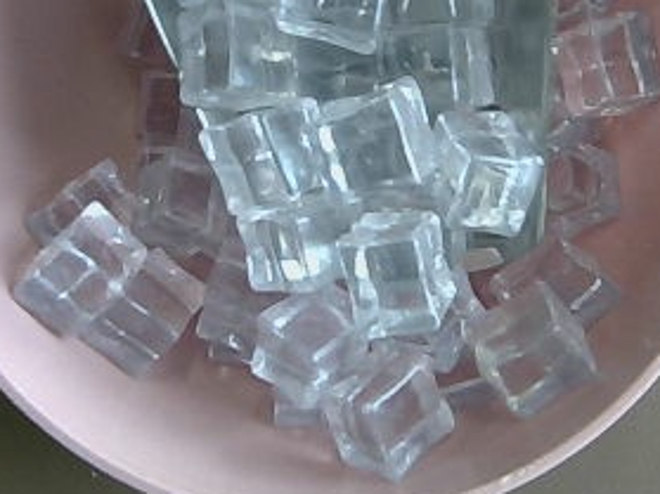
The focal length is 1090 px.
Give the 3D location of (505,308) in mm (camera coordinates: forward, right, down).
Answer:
(273, 44, 15)

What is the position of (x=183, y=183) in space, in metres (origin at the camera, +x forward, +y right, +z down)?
(0.288, -0.038, -0.017)

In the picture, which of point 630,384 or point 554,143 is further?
point 554,143

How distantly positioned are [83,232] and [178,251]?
28 millimetres

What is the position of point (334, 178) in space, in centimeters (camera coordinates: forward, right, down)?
(25.8, 0.1, -1.6)

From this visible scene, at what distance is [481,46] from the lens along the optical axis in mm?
257

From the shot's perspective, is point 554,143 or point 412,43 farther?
point 554,143

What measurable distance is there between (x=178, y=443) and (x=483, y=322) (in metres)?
0.082

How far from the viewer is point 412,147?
0.248m

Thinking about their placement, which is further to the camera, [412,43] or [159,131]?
[159,131]

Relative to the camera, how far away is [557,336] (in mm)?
267

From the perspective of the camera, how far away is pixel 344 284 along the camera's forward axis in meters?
0.267

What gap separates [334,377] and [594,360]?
0.210 ft

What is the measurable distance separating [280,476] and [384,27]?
112 mm

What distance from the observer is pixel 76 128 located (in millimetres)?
316

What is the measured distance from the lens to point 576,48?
29.0 centimetres

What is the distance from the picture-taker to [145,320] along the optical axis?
288 mm

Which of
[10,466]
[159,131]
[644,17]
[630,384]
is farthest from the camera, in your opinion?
[10,466]

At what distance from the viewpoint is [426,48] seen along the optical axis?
0.257 metres

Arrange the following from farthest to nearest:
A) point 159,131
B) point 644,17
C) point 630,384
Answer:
point 159,131
point 644,17
point 630,384

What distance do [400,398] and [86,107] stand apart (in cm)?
12.8

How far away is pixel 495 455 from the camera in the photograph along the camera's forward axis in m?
0.263
